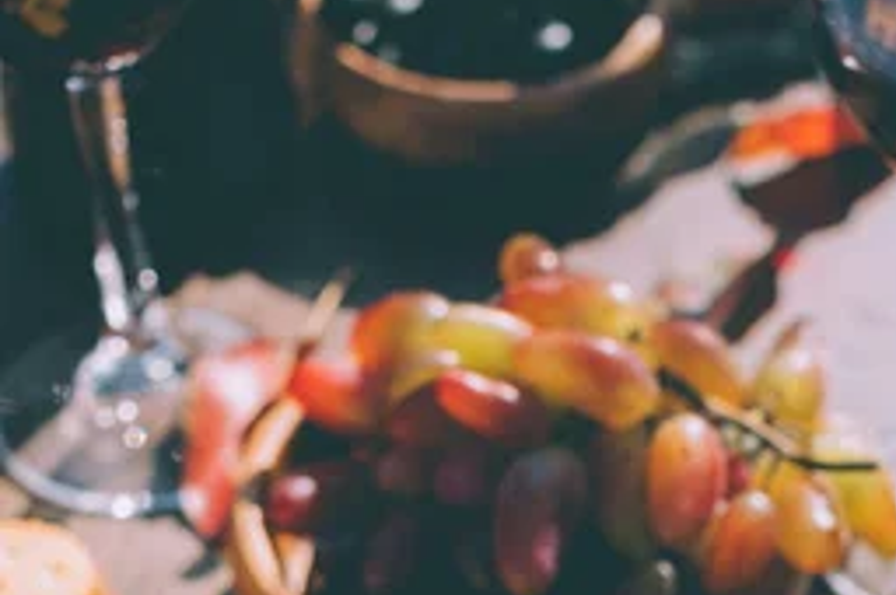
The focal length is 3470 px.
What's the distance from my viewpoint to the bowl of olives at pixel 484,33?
About 106.2 centimetres
